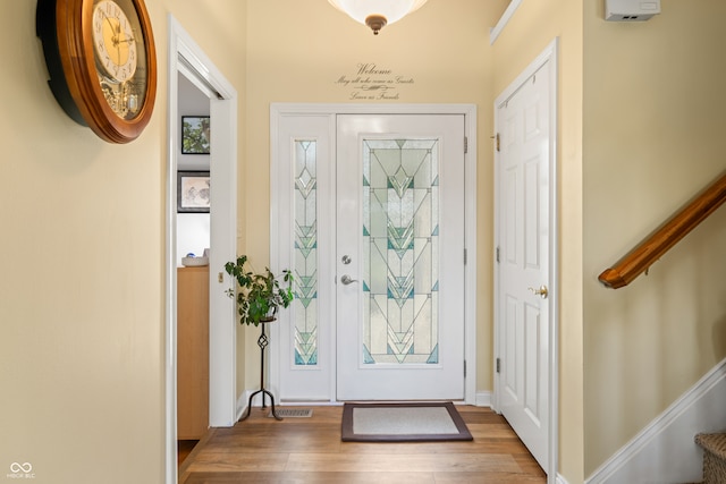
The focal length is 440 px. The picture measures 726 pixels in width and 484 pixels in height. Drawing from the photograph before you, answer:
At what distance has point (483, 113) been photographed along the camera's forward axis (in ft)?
10.2

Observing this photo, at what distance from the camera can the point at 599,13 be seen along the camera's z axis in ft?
5.91

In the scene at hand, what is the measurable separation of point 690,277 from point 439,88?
1954mm

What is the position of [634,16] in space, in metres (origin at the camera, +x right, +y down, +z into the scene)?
(1.08, -0.90, 1.76)

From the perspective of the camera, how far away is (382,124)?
123 inches

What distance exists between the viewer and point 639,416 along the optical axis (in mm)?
1825

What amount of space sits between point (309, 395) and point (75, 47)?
2.62 meters

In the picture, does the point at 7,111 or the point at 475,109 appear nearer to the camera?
the point at 7,111

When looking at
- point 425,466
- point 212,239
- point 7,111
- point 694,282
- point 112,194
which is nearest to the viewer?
point 7,111

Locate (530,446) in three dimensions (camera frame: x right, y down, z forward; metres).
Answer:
(0.91, 1.11, 2.40)

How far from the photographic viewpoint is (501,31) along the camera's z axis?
288 centimetres

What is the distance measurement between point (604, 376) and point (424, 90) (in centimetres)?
215

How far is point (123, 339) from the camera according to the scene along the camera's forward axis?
4.76ft

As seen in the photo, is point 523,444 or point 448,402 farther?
point 448,402

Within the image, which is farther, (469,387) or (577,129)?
(469,387)

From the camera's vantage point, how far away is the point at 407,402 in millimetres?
3133

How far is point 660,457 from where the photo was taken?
182cm

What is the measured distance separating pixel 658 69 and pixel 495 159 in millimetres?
1254

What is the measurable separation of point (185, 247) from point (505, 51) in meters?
3.21

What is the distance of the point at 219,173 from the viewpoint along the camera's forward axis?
2752mm

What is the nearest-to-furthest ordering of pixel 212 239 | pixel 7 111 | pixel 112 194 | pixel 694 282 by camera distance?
pixel 7 111 < pixel 112 194 < pixel 694 282 < pixel 212 239

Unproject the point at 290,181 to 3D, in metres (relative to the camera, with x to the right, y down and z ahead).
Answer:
(-0.51, -0.42, 3.12)

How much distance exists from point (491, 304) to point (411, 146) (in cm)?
125
